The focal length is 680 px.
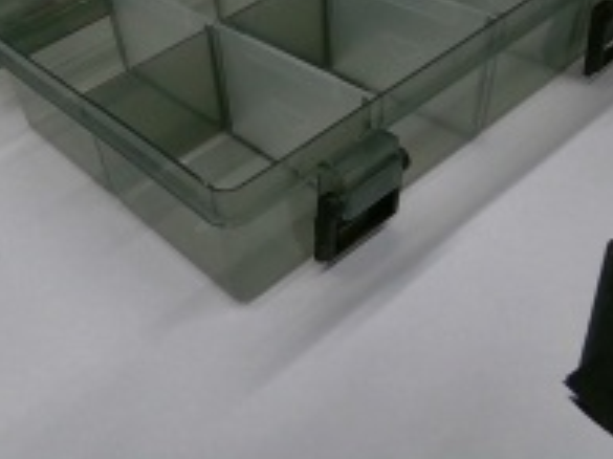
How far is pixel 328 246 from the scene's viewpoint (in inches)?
7.06

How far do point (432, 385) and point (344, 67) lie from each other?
0.415 feet

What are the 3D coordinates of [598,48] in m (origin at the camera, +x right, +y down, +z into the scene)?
(0.090, -0.056, 0.233)

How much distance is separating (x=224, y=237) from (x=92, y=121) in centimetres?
5.6

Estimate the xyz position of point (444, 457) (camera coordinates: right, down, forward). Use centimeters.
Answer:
(2.9, 4.9, 15.1)

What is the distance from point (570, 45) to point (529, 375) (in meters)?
0.122

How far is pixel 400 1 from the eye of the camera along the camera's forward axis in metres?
0.216

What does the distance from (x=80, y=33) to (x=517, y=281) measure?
0.176 meters

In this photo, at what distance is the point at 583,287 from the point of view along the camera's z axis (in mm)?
183

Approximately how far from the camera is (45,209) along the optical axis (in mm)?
214

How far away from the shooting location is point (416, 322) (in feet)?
0.580

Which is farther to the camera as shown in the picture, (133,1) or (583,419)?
(133,1)

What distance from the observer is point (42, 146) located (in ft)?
0.782

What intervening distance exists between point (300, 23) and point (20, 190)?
0.110 meters

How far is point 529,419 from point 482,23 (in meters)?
0.107

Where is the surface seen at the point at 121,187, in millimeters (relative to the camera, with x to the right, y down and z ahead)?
(-57, -13, 205)

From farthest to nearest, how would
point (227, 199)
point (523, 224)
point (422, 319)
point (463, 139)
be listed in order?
point (463, 139), point (523, 224), point (422, 319), point (227, 199)

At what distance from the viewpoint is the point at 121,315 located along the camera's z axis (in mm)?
181

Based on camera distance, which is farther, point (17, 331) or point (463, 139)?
point (463, 139)

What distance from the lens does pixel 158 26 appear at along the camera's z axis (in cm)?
23.3

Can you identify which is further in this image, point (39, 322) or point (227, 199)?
point (39, 322)

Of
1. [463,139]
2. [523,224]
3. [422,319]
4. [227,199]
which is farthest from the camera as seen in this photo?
[463,139]

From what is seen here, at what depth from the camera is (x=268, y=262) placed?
0.179m
